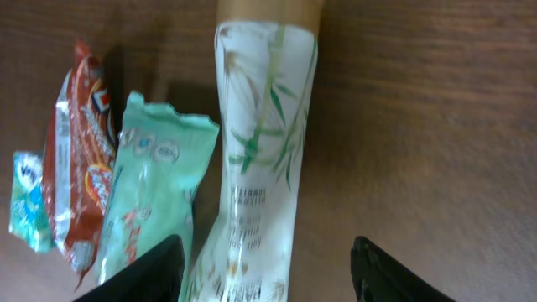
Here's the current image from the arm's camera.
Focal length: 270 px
**Question:** Picture a shutter sliding down over the image from the top. Which gets covered first: the bamboo-print tube or the pale green packet @ <169, 138>?
A: the bamboo-print tube
B: the pale green packet
**Answer:** A

**Question:** If something is placed just right of the bamboo-print tube in the picture, is it on the side of the bamboo-print tube that faces the pale green packet @ <169, 138>?
A: yes
B: no
**Answer:** B

**Question:** Dragging a cursor across the photo from the left edge to the right edge, which would it pass first, the pale green packet @ <169, 138> or the bamboo-print tube?
A: the bamboo-print tube
B: the pale green packet
**Answer:** B

**Question:** If the photo is revealed on screen with an upward wipe, which of the bamboo-print tube or the pale green packet @ <169, 138> shows up first?
A: the bamboo-print tube
B: the pale green packet
**Answer:** B

